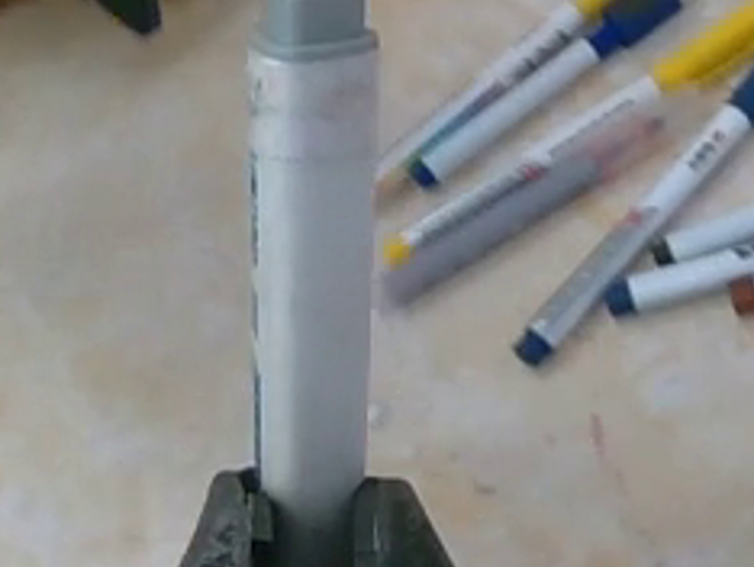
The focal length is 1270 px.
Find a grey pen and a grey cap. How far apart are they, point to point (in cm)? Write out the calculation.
Grey pen: pixel (304, 291), depth: about 12.9 cm
Grey cap: pixel (310, 17), depth: about 12.0 cm
Offset across the image: about 2.6 cm
Depth offset = 12.9 - 12.0 = 0.9 cm
Straight-line distance = sqrt(offset across the image^2 + depth offset^2) = sqrt(2.6^2 + 0.9^2) = 2.8 cm
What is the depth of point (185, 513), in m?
0.386
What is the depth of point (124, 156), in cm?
46.8
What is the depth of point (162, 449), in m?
0.399
